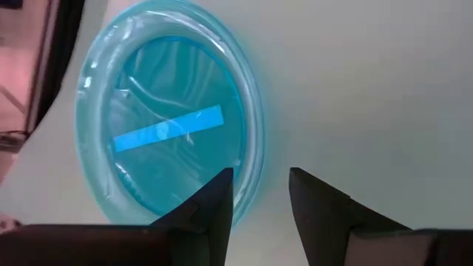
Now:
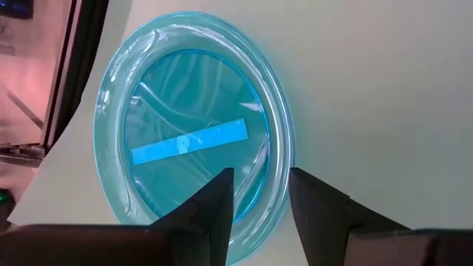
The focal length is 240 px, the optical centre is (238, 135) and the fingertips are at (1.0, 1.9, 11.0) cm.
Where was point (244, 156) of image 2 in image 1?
[220, 141]
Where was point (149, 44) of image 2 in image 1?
[128, 32]
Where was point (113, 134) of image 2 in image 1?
[95, 120]
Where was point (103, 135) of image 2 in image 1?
[85, 121]
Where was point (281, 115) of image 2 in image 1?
[255, 102]
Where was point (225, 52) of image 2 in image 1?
[203, 40]
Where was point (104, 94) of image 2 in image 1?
[85, 80]
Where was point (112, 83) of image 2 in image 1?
[93, 69]
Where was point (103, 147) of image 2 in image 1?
[84, 132]
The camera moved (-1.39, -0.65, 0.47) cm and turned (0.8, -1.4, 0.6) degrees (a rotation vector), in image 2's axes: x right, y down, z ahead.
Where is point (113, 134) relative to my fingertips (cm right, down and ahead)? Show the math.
In image 1: (95, 120)
Lens distortion: small, but the shift is too small to rely on once the turn is undone
Depth ≈ 20.4 cm
Right of the camera = (x - centre x) × depth / focal length = (113 - 238) × 20.4 / 240 = -10.6 cm
Down from the camera = (y - centre y) × depth / focal length = (134 - 135) × 20.4 / 240 = -0.1 cm
Offset = (right, down, depth) - fingertips = (-10.6, -0.1, 20.4) - (1.0, 1.9, 11.0) = (-11.6, -2.0, 9.4) cm
Is that point where the fingertips would close? no
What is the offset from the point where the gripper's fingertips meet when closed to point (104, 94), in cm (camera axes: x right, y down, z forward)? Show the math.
In image 1: (85, 80)
Lens distortion: small, but the shift is too small to rely on once the turn is undone
Depth ≈ 20.2 cm
Right of the camera = (x - centre x) × depth / focal length = (104 - 238) × 20.2 / 240 = -11.3 cm
Down from the camera = (y - centre y) × depth / focal length = (94 - 135) × 20.2 / 240 = -3.5 cm
Offset = (right, down, depth) - fingertips = (-11.3, -3.5, 20.2) - (1.0, 1.9, 11.0) = (-12.3, -5.4, 9.2) cm
Is that point where the fingertips would close? no
